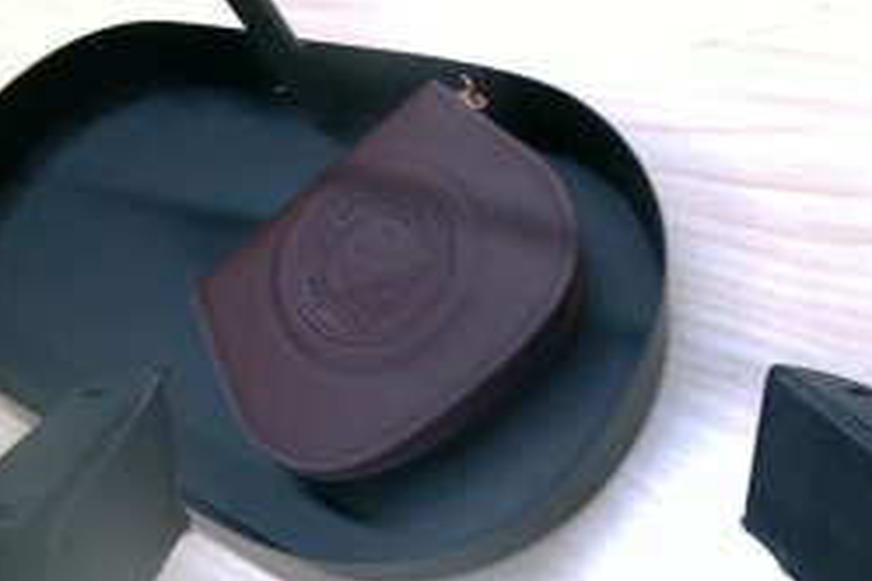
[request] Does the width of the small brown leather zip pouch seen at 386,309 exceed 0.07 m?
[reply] Yep.
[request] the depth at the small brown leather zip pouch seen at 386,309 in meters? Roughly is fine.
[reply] 0.20
